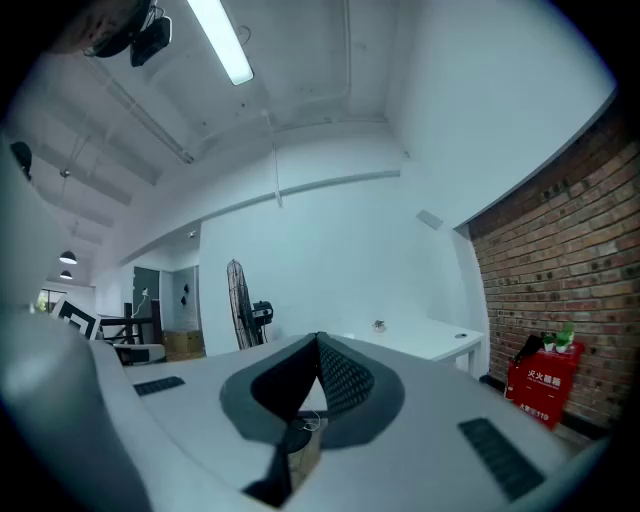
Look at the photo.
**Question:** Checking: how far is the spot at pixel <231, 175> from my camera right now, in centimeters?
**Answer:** 145.8 centimeters from the camera.

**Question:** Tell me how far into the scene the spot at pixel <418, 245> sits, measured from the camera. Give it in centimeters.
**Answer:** Roughly 112.8 centimeters.

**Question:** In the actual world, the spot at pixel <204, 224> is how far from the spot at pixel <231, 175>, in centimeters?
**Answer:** I'd say 63.5 centimeters.

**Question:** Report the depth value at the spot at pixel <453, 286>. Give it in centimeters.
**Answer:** 97.3 centimeters, roughly.

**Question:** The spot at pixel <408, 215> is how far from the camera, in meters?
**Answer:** The depth is 1.191 meters.

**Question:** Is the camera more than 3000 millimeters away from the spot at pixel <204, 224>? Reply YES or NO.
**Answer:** NO.

